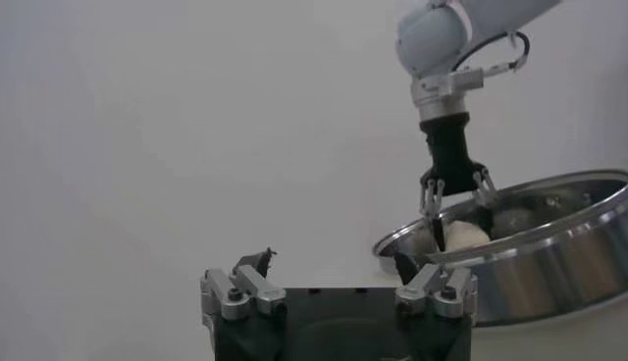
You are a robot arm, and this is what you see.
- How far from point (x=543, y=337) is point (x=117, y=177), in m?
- 0.690 meters
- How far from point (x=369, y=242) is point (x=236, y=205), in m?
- 0.284 meters
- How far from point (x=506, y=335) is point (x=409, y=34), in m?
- 0.337 meters
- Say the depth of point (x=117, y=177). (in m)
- 0.622 meters
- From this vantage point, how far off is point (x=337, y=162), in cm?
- 68.0 centimeters
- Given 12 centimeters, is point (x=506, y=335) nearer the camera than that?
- no
